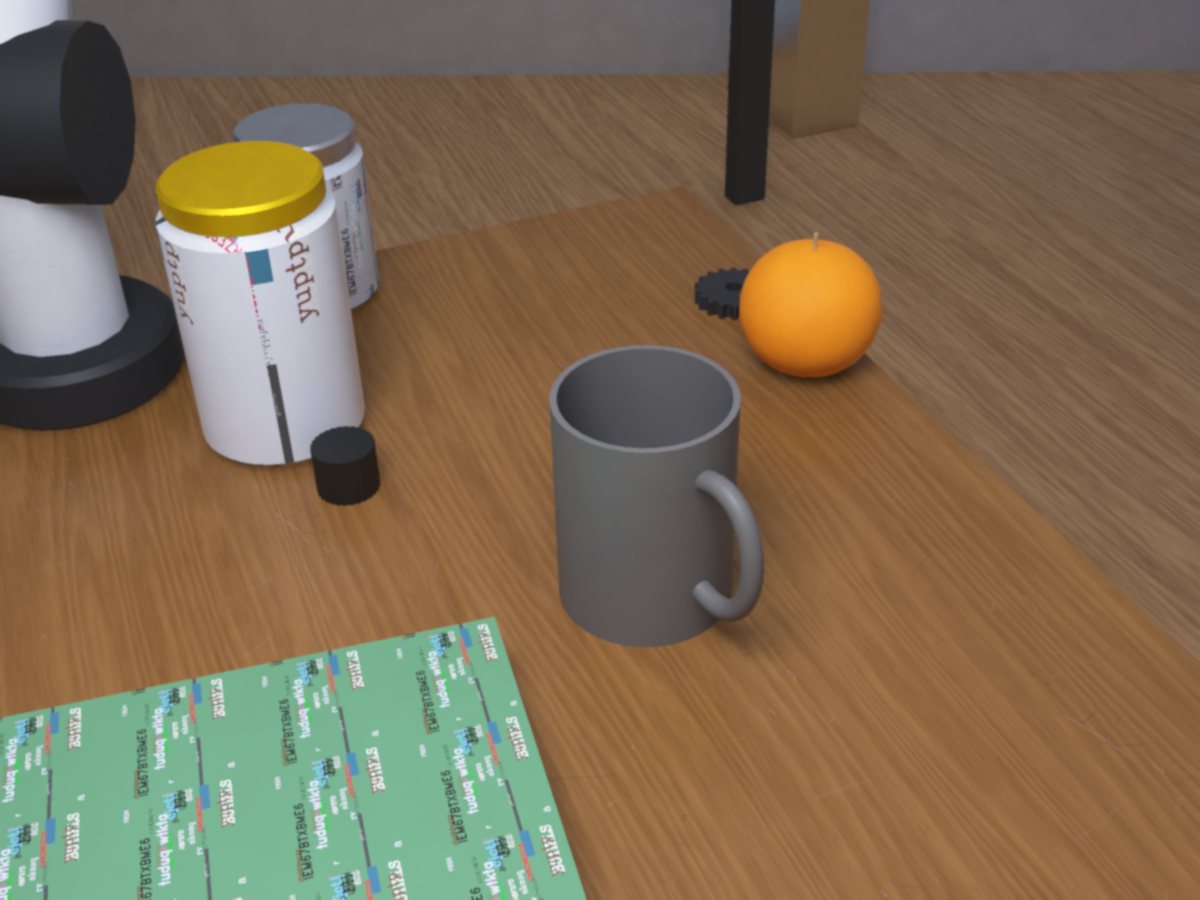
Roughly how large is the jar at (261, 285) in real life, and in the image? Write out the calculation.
Real span ≈ 16.7 cm
Edges: (229, 143), (302, 462)
Apparent span = sqrt((302 - 229)^2 + (462 - 143)^2) = 327 px
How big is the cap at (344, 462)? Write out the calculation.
Real span ≈ 4.2 cm
Edges: (339, 426), (351, 505)
Apparent span = sqrt((351 - 339)^2 + (505 - 426)^2) = 80 px
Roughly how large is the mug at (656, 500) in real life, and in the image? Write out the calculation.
Real span ≈ 13.5 cm
Edges: (649, 345), (664, 645)
Apparent span = sqrt((664 - 649)^2 + (645 - 345)^2) = 300 px
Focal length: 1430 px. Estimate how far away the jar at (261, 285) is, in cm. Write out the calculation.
Depth = focal length * real span / apparent span = 1430 * 16.7 / 327 = 73.0 cm
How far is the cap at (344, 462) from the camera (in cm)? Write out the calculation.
Depth = focal length * real span / apparent span = 1430 * 4.2 / 80 = 75.1 cm
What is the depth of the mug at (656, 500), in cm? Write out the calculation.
Depth = focal length * real span / apparent span = 1430 * 13.5 / 300 = 64.3 cm
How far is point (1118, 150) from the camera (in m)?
3.107
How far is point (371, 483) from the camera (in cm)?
73.7
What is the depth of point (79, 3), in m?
3.457
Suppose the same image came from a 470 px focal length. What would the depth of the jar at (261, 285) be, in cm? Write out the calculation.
Depth = focal length * real span / apparent span = 470 * 16.7 / 327 = 24.0 cm
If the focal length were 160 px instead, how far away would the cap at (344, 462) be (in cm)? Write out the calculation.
Depth = focal length * real span / apparent span = 160 * 4.2 / 80 = 8.4 cm
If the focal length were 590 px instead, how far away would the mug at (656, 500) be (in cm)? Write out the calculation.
Depth = focal length * real span / apparent span = 590 * 13.5 / 300 = 26.6 cm
